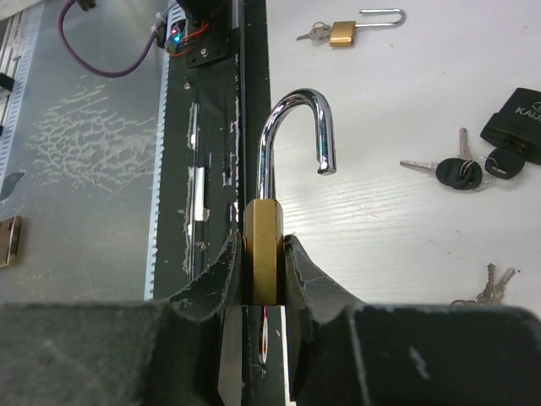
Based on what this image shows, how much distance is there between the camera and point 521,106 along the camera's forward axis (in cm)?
27.6

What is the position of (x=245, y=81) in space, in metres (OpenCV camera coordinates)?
(-0.033, -0.163, 0.439)

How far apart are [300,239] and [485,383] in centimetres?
31.5

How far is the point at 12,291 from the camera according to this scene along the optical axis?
483mm

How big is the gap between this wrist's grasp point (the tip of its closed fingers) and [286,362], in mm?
219

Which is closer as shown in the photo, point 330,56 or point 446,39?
point 446,39

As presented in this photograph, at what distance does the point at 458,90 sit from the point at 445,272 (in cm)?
18.1

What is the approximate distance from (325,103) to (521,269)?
25.1 cm

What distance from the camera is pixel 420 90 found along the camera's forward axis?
1.114ft

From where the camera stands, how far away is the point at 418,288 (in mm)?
290

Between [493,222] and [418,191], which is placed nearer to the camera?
[493,222]

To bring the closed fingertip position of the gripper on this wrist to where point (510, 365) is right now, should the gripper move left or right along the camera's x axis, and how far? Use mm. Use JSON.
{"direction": "right", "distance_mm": 25}

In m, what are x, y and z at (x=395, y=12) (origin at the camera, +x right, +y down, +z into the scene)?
(0.143, -0.220, 0.375)

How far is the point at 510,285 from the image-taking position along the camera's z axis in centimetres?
26.5

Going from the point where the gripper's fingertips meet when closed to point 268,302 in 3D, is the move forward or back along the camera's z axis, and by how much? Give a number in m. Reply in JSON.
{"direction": "back", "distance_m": 0.037}

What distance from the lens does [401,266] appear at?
30.1cm

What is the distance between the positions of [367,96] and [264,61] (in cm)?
15.4

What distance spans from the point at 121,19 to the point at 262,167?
1.984 feet

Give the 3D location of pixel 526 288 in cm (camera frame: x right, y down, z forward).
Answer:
(20.5, 6.8, 26.1)

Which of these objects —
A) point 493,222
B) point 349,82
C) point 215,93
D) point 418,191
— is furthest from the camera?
point 215,93

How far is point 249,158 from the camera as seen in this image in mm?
403

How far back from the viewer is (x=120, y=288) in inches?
16.16

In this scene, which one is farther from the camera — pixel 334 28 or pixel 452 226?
pixel 334 28

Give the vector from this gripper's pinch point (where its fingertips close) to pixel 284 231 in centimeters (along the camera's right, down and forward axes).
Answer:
(1.7, 1.2, 20.5)

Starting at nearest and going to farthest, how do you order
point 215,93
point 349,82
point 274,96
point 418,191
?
point 418,191 → point 349,82 → point 274,96 → point 215,93

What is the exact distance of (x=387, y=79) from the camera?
1.172 ft

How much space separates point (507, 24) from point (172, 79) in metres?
0.408
